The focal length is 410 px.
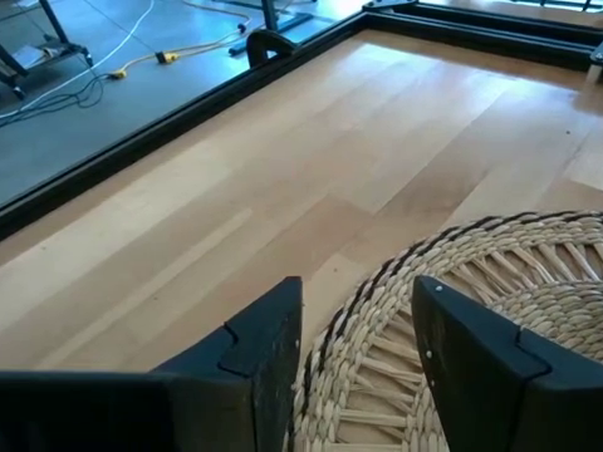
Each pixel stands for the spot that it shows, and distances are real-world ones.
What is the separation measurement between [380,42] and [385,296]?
429 mm

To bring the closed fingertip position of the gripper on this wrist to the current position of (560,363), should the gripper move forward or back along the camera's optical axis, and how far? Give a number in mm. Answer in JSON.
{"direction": "back", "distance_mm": 48}

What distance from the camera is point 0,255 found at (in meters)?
0.343

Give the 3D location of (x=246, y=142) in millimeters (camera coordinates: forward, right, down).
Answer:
(421, -56, -86)

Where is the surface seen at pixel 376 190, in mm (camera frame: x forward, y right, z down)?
(342, 63, -30)

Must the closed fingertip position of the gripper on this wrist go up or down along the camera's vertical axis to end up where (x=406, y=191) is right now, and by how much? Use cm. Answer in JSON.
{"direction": "up", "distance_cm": 4.9}

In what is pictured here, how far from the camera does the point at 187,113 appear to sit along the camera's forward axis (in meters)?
0.451

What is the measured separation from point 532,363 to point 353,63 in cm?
51.7

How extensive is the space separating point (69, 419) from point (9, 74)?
116.83 inches

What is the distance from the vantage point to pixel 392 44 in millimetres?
549

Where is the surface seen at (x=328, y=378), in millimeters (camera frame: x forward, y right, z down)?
(226, 15, 85)

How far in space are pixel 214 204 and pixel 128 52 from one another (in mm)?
3433

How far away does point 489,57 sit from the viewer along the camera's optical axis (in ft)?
1.609

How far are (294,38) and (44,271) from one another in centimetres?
41.0

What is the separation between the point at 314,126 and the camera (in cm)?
42.7

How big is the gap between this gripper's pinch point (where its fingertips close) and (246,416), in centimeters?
5.6

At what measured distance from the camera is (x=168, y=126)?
43.9 centimetres

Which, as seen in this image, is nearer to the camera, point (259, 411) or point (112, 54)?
point (259, 411)

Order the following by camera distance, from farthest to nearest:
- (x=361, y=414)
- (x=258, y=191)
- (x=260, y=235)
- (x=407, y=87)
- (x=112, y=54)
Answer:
(x=112, y=54)
(x=407, y=87)
(x=258, y=191)
(x=260, y=235)
(x=361, y=414)

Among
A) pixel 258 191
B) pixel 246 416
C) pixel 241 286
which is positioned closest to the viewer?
pixel 246 416

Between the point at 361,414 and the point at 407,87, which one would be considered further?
the point at 407,87

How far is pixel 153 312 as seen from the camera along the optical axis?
280mm

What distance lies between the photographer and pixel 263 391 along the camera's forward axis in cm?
6.7

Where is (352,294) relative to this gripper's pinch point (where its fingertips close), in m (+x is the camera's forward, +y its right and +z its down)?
(0.156, 0.020, 0.025)

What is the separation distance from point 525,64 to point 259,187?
1.158 feet

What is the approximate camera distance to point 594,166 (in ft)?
1.079

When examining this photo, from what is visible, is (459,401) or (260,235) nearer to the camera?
(459,401)
